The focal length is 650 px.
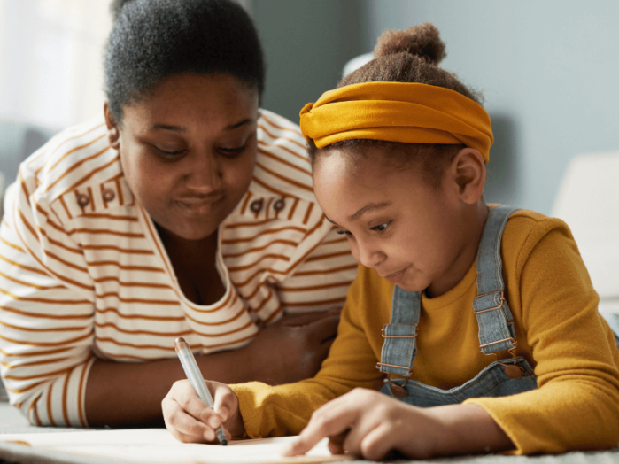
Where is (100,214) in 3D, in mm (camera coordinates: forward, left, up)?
(945, 303, 25)

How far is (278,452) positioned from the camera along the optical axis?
542 millimetres

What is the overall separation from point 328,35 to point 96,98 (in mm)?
1274

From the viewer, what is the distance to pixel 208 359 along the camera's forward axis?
94 centimetres

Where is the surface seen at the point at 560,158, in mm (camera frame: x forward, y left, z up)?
(2592, -1005, 295)

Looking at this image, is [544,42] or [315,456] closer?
[315,456]

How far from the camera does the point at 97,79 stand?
2389mm

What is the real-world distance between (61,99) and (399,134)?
1911 mm

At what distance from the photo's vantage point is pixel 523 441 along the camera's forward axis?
515 mm

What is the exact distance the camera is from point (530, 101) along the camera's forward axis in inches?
105

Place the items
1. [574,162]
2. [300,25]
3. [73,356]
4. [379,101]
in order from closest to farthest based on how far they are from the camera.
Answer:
[379,101] < [73,356] < [574,162] < [300,25]

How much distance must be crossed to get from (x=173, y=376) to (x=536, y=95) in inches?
86.2

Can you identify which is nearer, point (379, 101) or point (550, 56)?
point (379, 101)

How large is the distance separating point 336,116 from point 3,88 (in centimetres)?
180

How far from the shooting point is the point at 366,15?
126 inches

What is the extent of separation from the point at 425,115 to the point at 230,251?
0.43 metres

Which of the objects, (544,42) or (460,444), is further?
(544,42)

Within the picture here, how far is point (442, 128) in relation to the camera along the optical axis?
693 mm

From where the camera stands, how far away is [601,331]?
62 cm

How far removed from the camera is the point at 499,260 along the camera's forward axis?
2.27ft

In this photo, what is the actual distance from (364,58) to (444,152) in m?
1.93

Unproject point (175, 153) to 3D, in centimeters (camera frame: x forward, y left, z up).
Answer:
(84, 17, 10)

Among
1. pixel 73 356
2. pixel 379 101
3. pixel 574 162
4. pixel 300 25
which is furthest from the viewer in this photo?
pixel 300 25
